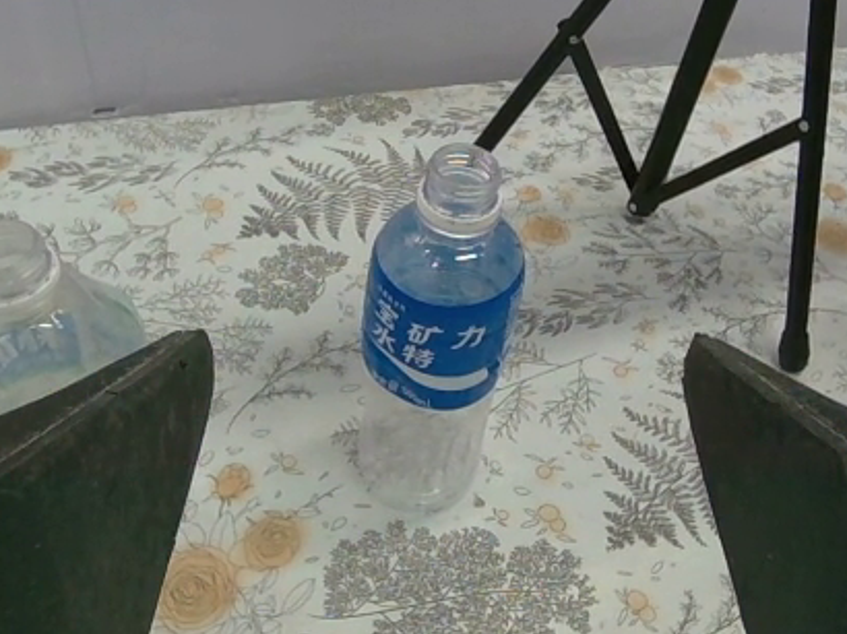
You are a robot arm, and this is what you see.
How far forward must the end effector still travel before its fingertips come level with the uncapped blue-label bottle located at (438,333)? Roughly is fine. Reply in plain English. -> The forward distance from the fingertips along the gripper's pointing direction to the uncapped blue-label bottle located at (438,333) is 4 in.
